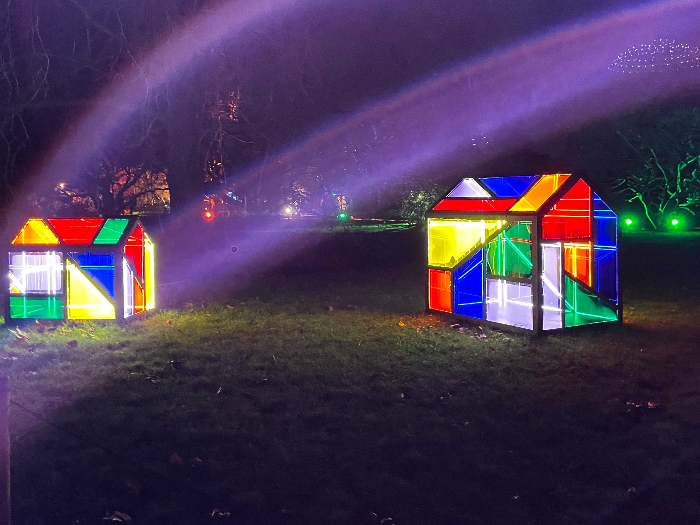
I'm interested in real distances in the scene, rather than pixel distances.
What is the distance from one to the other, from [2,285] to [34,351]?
7135mm

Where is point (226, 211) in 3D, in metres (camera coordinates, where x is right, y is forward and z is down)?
(-5.63, 33.95, -2.35)

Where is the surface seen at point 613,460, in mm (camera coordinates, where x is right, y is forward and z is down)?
(1862, 5319, 1398)

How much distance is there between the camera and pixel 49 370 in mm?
8338

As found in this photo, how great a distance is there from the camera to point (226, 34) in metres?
13.9

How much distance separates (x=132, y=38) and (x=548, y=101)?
1447 centimetres

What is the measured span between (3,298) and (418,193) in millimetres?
16168

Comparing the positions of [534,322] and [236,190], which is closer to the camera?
[534,322]

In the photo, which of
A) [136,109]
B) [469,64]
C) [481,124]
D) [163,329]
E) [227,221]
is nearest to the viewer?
[163,329]

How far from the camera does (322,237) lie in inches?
1025

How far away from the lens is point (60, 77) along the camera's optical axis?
12.4 metres

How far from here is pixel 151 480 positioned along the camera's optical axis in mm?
5057

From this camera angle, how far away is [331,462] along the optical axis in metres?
5.34

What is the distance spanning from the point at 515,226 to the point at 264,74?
695 centimetres

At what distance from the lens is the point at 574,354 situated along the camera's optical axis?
895 centimetres

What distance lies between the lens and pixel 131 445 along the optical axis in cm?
573

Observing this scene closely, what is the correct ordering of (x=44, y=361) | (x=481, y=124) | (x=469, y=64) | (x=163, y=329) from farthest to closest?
1. (x=481, y=124)
2. (x=469, y=64)
3. (x=163, y=329)
4. (x=44, y=361)

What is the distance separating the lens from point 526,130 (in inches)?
919

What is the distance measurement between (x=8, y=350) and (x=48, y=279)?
85.1 inches

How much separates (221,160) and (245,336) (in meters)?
7.41

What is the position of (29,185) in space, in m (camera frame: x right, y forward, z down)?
(-6.09, 14.12, -1.47)

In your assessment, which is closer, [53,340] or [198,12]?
[53,340]

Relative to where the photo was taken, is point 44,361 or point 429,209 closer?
point 44,361
